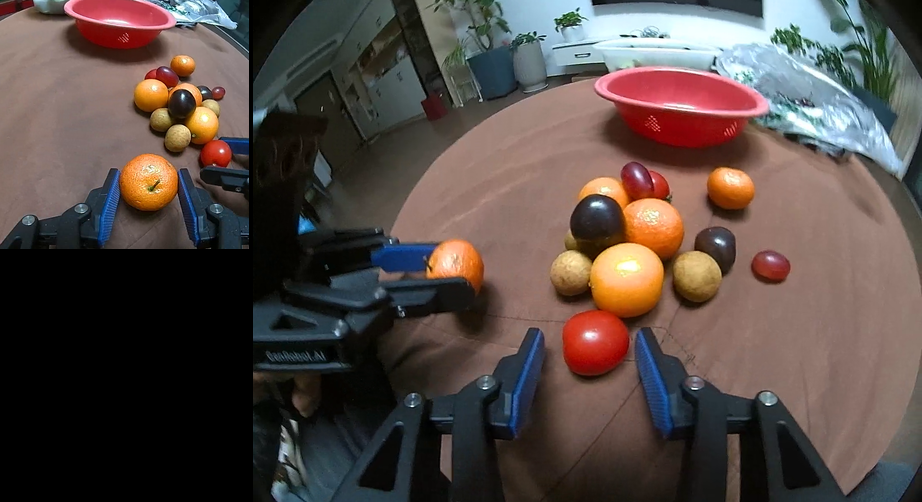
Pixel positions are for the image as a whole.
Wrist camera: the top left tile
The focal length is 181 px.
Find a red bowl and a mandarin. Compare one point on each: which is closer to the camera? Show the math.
Red bowl: at (118, 19), depth ≈ 33.2 cm
Mandarin: at (148, 181), depth ≈ 10.3 cm
Depths: 10.3 < 33.2
Closer: mandarin
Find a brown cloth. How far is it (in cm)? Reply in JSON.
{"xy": [21, 116], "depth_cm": 15.8}
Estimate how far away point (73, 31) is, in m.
0.28
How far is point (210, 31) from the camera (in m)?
0.47
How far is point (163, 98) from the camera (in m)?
0.19
